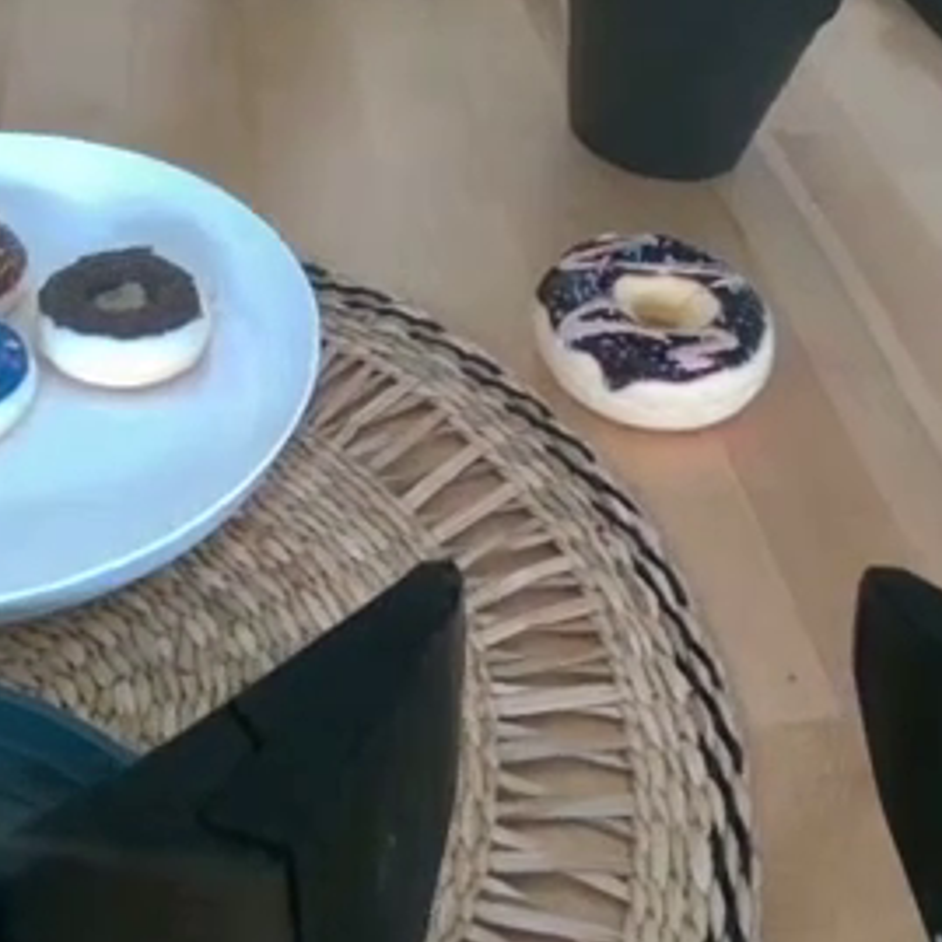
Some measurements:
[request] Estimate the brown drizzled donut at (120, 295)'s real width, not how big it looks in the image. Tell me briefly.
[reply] About 0.045 metres across.
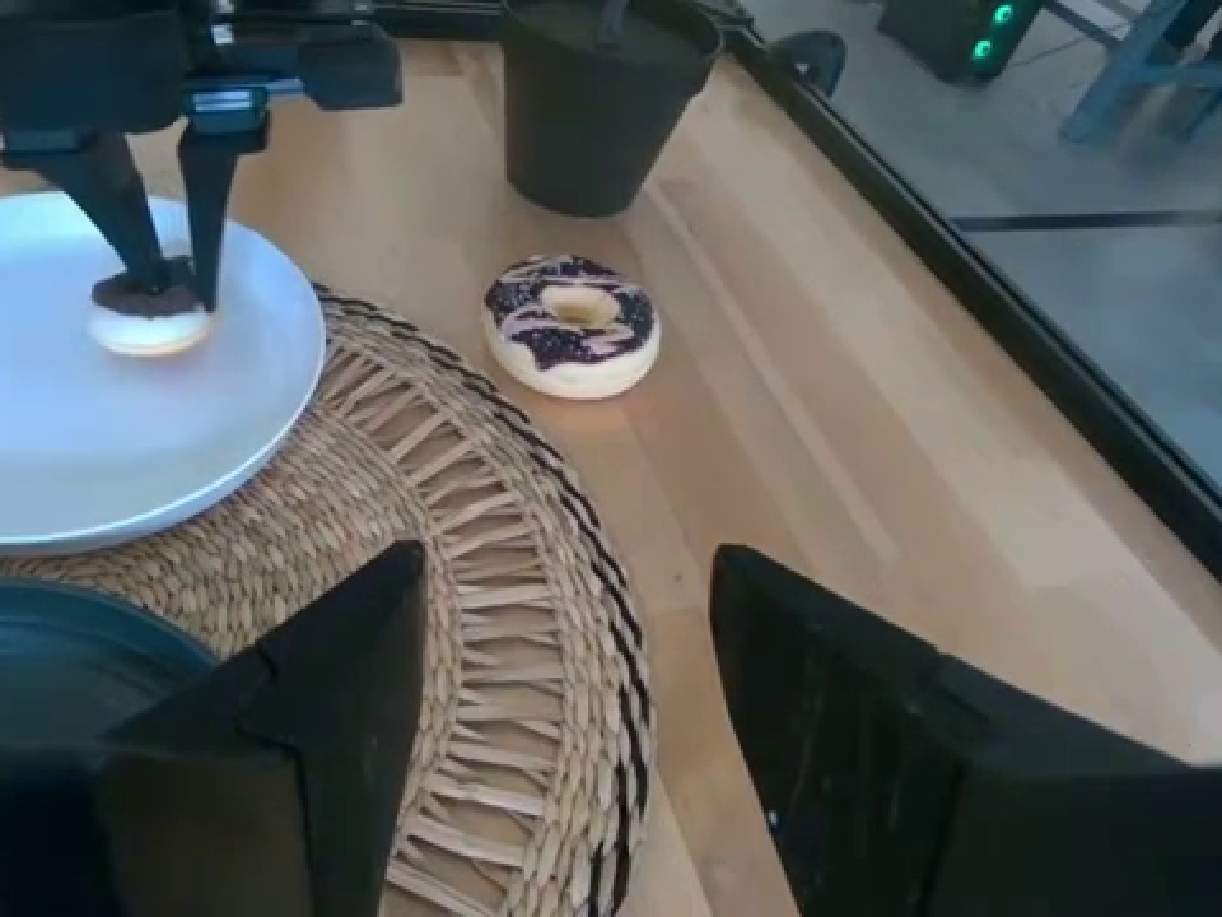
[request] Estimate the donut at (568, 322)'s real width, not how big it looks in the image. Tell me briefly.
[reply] About 0.079 metres across.
